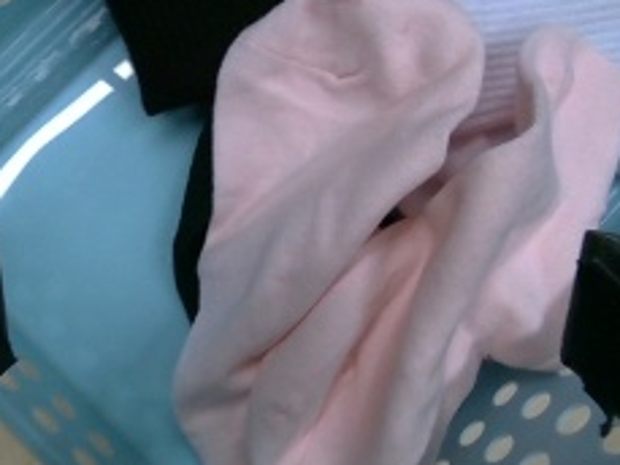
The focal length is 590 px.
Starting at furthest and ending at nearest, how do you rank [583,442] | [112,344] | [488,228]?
1. [112,344]
2. [488,228]
3. [583,442]

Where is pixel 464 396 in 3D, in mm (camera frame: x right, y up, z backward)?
(42, -46, -172)

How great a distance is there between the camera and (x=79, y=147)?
18.9 cm

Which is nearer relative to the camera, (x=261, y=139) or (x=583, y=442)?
(x=583, y=442)

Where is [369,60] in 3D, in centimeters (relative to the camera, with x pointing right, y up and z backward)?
(1.6, 4.7, -16.4)

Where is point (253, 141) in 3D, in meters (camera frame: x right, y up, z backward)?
(-0.017, 0.027, -0.172)

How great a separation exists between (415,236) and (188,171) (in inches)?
3.06

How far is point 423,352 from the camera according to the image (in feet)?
0.511

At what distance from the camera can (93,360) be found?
0.182 metres

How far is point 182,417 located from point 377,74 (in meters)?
0.113

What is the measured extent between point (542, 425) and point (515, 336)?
0.084 feet

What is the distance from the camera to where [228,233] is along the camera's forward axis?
0.559 ft

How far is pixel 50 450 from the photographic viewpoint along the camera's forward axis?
0.452 feet

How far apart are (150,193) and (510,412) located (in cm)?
12.6

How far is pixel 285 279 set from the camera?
6.33 inches

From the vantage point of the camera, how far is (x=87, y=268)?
186 millimetres

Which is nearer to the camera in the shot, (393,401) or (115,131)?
(393,401)

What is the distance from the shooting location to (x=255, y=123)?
171mm

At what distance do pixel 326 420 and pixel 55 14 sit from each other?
0.159 meters

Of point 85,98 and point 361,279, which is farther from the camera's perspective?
point 85,98

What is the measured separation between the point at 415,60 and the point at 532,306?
7.4 cm

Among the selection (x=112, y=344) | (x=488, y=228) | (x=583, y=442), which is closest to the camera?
(x=583, y=442)

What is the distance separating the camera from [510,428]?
16.3 cm
